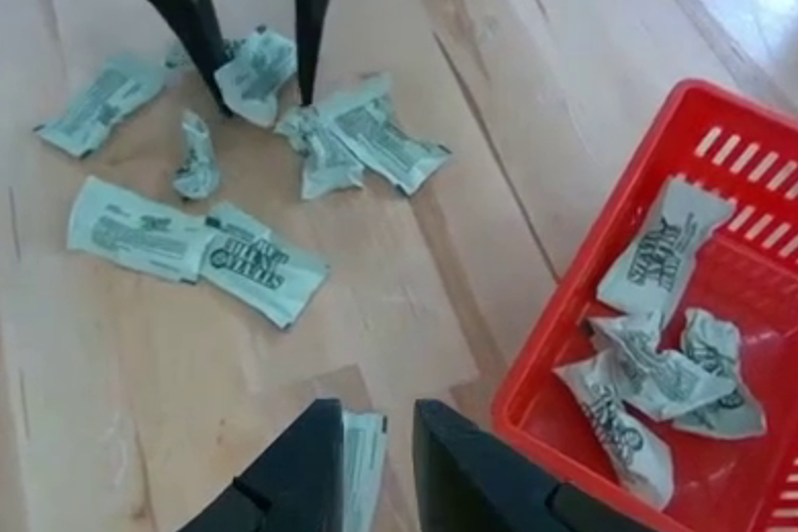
What is the longest dimension of the pale green-and-white packet at column 123, row 226? Answer in inches. Answer in JSON.
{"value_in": 2.4}

How much is the width of the pale green-and-white packet at column 123, row 226? Answer in inches. Answer in JSON.
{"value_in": 1.2}

What's the depth to the pale green-and-white packet at column 123, row 226? Answer in inches. Answer in JSON.
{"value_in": 11.1}

